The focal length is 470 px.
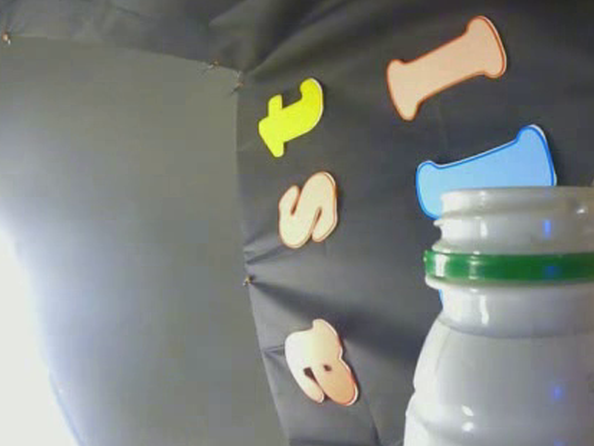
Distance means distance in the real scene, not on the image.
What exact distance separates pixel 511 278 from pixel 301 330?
3.748ft

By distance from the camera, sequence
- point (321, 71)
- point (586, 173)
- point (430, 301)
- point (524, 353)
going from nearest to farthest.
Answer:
1. point (524, 353)
2. point (586, 173)
3. point (430, 301)
4. point (321, 71)

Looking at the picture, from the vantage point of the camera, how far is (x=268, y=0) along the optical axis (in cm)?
97.5

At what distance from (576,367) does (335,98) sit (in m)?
1.083

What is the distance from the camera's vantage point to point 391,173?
0.961 meters

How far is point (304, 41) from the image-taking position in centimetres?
109.5

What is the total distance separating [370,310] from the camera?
3.266 ft

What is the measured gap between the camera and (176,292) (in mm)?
1261

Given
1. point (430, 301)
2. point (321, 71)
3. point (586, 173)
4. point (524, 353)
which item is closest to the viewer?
point (524, 353)

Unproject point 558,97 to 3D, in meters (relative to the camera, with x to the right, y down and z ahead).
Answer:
(0.417, -0.265, 0.699)

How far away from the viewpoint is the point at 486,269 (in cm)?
7.0

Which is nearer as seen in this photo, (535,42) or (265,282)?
(535,42)

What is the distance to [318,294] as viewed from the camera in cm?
112.0

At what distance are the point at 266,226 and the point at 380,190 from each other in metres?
0.389

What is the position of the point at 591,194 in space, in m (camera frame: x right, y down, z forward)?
(0.047, -0.007, 0.066)

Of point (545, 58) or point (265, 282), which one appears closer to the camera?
point (545, 58)

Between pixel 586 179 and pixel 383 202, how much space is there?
424 millimetres

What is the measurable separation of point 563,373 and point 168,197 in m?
1.272

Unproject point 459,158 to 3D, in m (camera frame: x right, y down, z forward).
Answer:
(0.296, -0.141, 0.848)

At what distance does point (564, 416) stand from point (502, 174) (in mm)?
802

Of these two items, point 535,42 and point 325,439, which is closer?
point 535,42

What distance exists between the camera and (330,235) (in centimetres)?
108.9

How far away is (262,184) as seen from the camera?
4.186 ft
